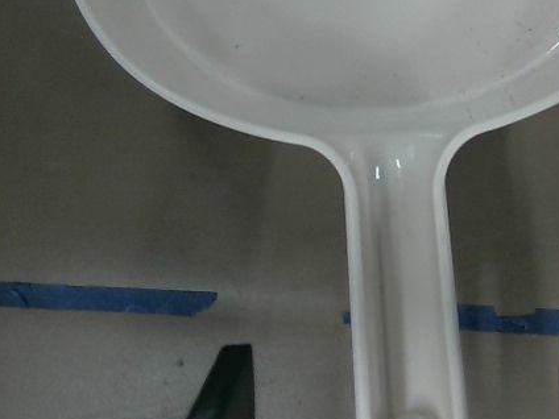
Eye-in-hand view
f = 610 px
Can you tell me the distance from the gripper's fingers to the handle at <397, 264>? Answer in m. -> 0.027 m
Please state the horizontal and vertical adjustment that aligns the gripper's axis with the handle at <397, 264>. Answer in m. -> left by 0.001 m, then up by 0.022 m
